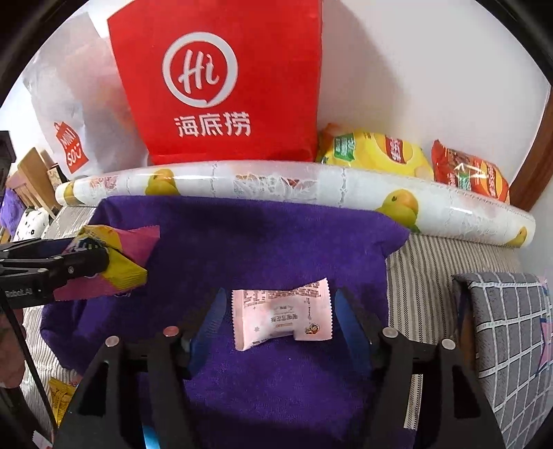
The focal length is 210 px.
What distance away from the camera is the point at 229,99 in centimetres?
17.2

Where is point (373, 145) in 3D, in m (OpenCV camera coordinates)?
(0.115, -0.112, 0.231)

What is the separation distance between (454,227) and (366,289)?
0.143 meters

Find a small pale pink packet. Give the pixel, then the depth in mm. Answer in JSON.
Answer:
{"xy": [279, 317], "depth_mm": 147}

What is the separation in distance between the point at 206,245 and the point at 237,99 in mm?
148

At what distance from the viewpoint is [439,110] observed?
0.215 meters

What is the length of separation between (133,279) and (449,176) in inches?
15.66

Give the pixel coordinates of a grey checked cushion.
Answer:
(504, 327)

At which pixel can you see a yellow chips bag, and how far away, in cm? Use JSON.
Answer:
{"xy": [377, 151], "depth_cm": 22.9}

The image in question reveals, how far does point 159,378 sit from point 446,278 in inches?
10.12

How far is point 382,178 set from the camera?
181mm

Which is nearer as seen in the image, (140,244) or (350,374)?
(350,374)

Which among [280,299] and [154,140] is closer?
[280,299]

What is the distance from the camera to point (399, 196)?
0.575 feet

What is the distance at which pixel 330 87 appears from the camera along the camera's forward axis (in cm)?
23.9

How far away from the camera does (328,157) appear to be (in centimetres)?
22.9

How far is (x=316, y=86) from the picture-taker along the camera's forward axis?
156 millimetres

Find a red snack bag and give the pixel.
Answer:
[470,173]

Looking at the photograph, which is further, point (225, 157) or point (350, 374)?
point (225, 157)

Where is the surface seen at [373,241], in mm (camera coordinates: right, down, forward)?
(77, 5, 165)

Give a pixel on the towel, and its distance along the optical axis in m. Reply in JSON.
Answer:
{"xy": [259, 235], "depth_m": 0.201}

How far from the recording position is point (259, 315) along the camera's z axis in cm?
15.0
